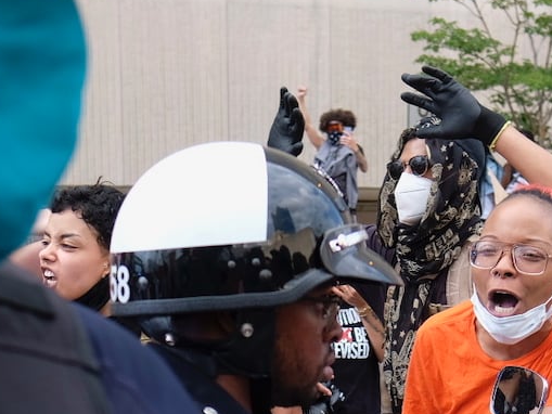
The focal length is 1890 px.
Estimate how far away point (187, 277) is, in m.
2.053
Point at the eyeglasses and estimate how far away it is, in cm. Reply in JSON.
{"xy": [516, 256], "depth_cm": 269.8}
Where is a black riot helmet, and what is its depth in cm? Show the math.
Position in the image: (233, 245)
Edge pixels: (110, 248), (367, 238)
Apparent span = sqrt((367 - 110)**2 + (248 - 238)**2) = 257 px
Real span ~ 28.0 cm
Depth = focal length * real span / apparent span = 1890 * 28.0 / 257 = 205.9 cm
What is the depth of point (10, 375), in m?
1.418
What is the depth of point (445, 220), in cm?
326.4
